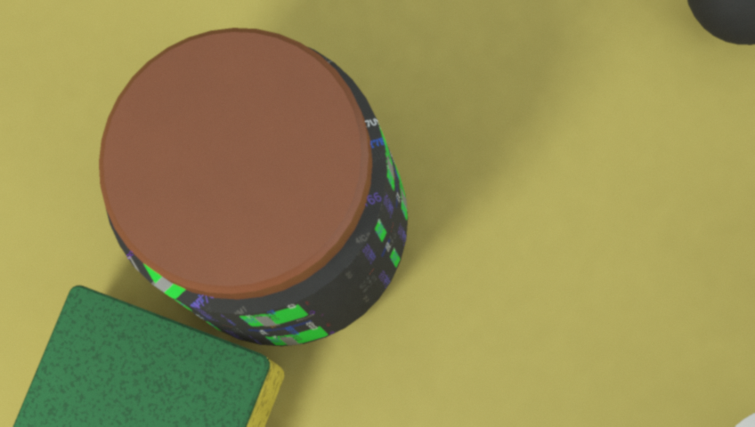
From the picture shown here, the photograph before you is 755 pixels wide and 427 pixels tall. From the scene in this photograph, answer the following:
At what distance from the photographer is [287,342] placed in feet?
1.997

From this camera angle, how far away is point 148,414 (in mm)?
586

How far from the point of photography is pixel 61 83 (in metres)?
0.652

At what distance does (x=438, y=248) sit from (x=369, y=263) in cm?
6.5

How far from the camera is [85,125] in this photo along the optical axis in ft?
2.127

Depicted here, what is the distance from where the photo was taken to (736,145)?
0.622 m

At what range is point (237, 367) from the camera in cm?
58.6

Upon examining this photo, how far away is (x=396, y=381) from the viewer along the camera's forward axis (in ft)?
2.027

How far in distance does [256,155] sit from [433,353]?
0.125 metres

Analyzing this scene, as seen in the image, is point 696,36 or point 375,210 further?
point 696,36

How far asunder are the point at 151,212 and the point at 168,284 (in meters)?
0.026

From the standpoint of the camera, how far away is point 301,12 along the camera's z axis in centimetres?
64.8

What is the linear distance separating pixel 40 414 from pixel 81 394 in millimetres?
15

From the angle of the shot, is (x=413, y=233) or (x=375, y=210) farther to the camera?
(x=413, y=233)

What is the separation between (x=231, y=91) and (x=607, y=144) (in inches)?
6.20

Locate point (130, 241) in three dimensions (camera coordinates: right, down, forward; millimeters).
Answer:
(-74, 8, 528)

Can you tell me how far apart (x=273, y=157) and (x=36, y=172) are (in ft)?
0.496

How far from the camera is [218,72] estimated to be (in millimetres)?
535

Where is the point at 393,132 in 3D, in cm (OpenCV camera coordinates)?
(0.6, -2.9, 63.6)

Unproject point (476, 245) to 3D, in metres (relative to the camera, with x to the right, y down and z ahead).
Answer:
(0.035, 0.012, 0.624)

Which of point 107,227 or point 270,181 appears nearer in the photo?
point 270,181
